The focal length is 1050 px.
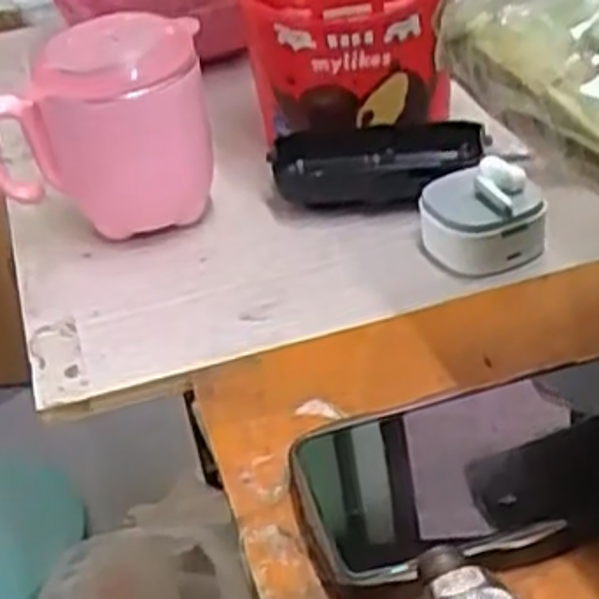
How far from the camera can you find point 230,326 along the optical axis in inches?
18.63

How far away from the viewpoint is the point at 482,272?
488 mm

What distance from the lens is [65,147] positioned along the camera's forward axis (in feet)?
1.79

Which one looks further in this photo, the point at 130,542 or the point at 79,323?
the point at 130,542

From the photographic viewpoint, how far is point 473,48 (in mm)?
358

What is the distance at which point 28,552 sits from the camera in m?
1.35

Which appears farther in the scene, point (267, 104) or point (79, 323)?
point (267, 104)

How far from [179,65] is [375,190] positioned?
120 millimetres

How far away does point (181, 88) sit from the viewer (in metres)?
0.51

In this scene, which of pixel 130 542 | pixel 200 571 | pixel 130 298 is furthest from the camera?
pixel 200 571

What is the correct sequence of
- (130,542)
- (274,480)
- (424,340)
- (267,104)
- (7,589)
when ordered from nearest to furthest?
(274,480) < (424,340) < (267,104) < (130,542) < (7,589)

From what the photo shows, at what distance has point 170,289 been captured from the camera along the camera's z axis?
0.51m

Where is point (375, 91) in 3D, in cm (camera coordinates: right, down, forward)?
(4.0, -10.7, 54.9)

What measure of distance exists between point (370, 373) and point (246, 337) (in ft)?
0.21

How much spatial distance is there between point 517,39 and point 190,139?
24.6 centimetres

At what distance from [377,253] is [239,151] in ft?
0.46

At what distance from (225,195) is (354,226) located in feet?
0.26

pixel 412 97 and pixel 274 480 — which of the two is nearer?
pixel 274 480

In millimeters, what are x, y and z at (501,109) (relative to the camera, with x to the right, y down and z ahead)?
(65, -61, 338)

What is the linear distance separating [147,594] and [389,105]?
68.8 cm

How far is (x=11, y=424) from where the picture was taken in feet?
5.04

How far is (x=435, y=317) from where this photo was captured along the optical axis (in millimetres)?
457

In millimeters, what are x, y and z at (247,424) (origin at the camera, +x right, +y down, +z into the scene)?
(-20, 49, 412)
